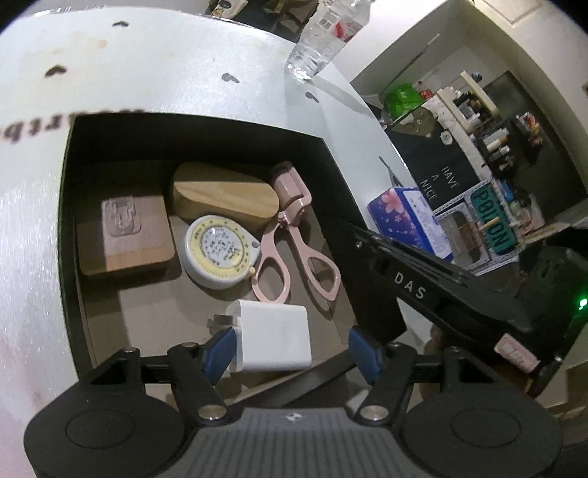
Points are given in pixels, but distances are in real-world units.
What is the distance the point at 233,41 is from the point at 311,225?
0.40 meters

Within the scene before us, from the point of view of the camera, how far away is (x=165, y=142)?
15.6cm

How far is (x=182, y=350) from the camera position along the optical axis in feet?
0.30

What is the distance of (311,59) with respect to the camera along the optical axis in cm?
38.1

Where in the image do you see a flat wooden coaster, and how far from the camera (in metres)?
(127, 235), 0.147 metres

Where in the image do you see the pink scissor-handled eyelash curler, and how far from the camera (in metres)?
(294, 239), 0.223 metres

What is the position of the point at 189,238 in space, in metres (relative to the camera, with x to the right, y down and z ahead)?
(-0.068, -0.019, 0.169)

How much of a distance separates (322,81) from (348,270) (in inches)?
17.67

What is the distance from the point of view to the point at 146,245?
0.15m

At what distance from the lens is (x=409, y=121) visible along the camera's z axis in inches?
54.98

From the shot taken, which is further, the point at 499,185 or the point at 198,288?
the point at 499,185

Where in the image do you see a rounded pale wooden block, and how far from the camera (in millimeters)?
(224, 195), 191 millimeters

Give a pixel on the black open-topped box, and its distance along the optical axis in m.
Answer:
[74,154], 0.112 m

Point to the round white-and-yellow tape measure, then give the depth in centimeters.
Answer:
(219,252), 17.9 centimeters

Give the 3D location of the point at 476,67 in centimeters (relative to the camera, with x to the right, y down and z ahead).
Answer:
(127.4, -139.4, 118.7)

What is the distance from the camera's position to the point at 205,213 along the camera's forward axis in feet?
0.61

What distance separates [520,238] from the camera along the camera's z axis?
1.03m

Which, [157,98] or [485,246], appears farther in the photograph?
[485,246]

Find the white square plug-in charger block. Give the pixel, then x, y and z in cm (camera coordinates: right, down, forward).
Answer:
[272, 336], at (-1.3, 4.3, 16.8)

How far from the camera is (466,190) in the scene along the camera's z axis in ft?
3.94

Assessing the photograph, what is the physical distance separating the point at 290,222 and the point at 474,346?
16.2 centimetres

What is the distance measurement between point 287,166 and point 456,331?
18.2cm

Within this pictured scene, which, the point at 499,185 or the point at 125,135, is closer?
the point at 125,135
